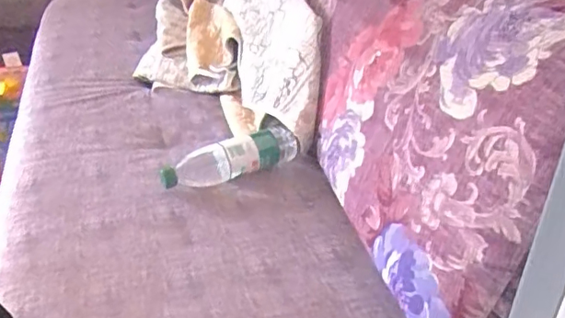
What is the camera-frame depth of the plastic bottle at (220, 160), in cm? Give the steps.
Edges: (161, 181), (296, 137)
True size across the line of sight ≈ 23.3 cm
Size in the image = sqrt((296 - 161)^2 + (181 - 137)^2) = 142 px
Focal length ≈ 550 px
Depth = focal length * true size / size in the image = 550 * 23.3 / 142 = 90.2 cm
